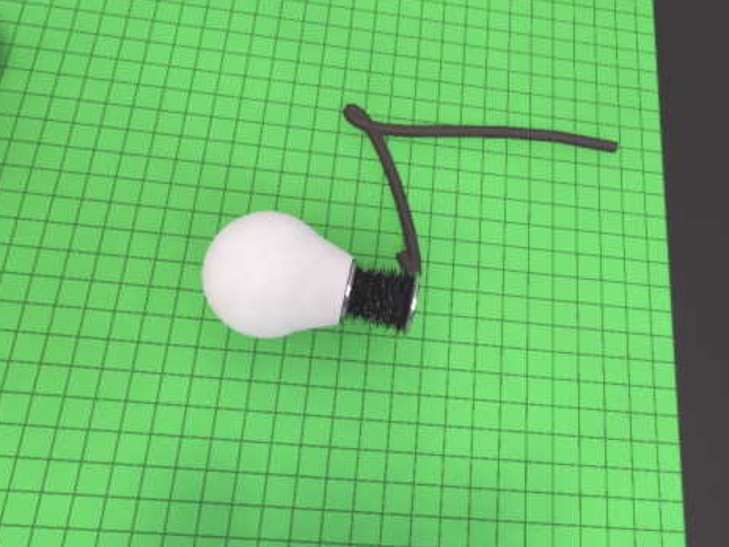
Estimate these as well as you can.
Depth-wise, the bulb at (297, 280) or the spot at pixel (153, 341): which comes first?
the bulb at (297, 280)
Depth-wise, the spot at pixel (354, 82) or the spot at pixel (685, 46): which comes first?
the spot at pixel (354, 82)
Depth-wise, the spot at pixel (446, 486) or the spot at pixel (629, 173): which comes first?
the spot at pixel (446, 486)
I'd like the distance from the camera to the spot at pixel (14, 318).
~23.9 centimeters
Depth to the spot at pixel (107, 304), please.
~24.3 centimeters
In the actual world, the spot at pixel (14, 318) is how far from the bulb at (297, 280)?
~11.6 centimeters
